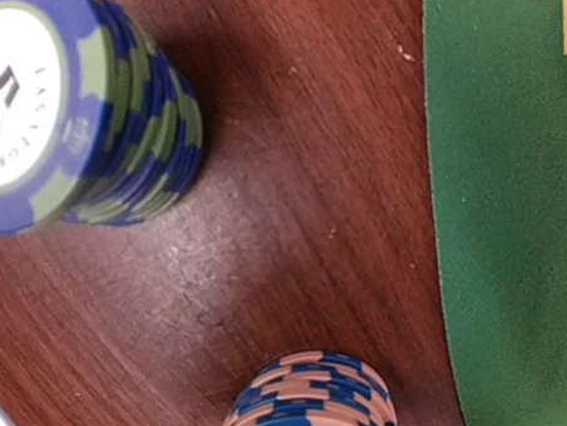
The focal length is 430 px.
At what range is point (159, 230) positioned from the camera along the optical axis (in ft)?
0.319

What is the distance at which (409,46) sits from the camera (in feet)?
0.284

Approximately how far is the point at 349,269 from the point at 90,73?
6.9 centimetres

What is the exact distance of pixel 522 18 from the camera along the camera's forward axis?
0.265 ft

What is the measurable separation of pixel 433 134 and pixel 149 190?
0.059 m

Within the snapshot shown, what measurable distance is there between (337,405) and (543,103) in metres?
0.081

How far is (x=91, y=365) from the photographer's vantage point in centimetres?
10.5

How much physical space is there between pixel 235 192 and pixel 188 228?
0.014 metres

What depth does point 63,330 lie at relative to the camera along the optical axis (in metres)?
0.104

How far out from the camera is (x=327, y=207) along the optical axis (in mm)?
94

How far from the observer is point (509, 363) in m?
0.095

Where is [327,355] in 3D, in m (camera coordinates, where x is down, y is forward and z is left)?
(0.034, 0.098, -0.010)

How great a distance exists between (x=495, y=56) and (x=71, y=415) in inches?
5.90

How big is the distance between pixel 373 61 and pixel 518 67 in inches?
1.32

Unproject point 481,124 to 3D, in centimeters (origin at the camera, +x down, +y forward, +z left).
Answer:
(-2.0, 8.6, -4.3)

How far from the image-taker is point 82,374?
0.106 meters

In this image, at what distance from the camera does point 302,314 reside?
98 millimetres

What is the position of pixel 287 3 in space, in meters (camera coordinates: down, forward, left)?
(-0.046, 0.086, -0.001)

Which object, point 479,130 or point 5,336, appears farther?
point 5,336
